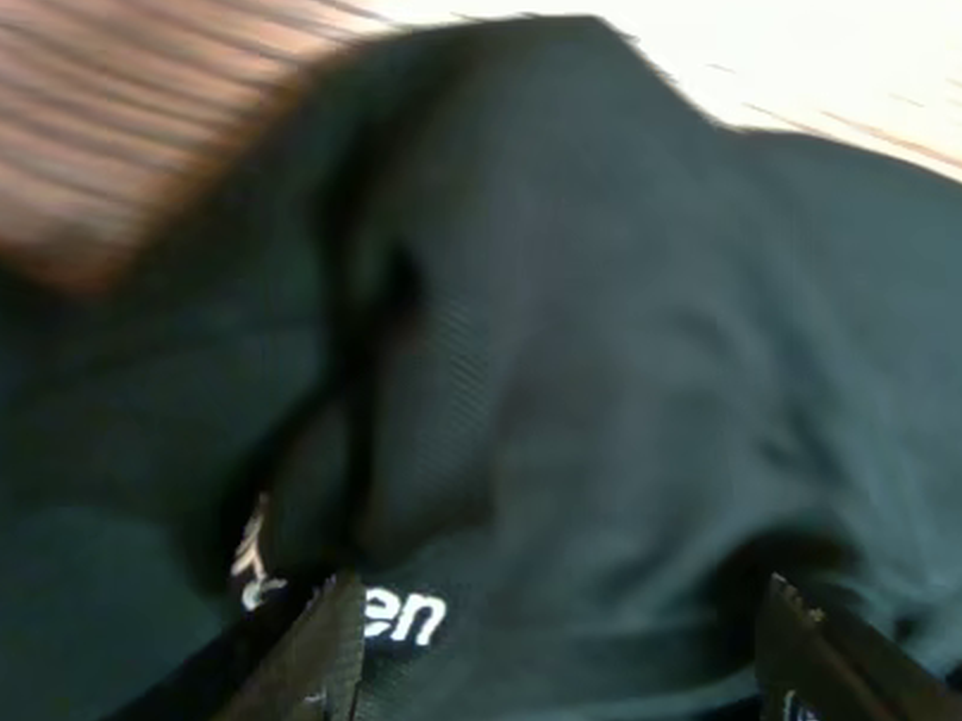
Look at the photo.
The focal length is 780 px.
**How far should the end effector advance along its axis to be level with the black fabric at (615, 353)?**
2.4in

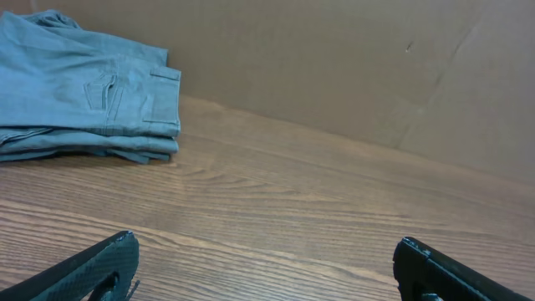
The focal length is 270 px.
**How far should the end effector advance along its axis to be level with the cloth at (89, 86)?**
12.3in

